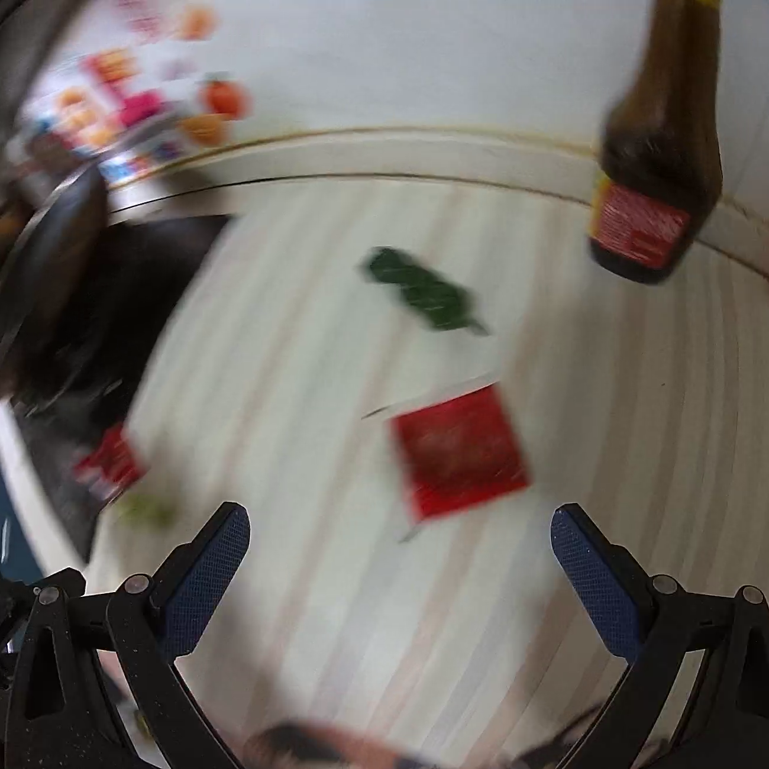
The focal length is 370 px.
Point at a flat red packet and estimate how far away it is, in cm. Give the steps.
Location: (458, 455)
Edge pixels: (405, 471), (515, 434)
Apparent size = √((515 − 405)² + (471 − 434)²) = 116 px
Physical size ≈ 6.3 cm
Distance = focal length × physical size / apparent size = 370 × 6.3 / 116 = 20.1 cm
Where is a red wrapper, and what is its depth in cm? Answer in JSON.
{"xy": [109, 465], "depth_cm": 23.6}
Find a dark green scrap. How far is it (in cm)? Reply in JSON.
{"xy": [423, 290], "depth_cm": 23.1}
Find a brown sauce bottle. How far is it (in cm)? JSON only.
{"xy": [656, 183], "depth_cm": 13.0}
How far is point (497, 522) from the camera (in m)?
0.184
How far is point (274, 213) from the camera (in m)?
0.306
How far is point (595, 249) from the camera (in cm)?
20.6
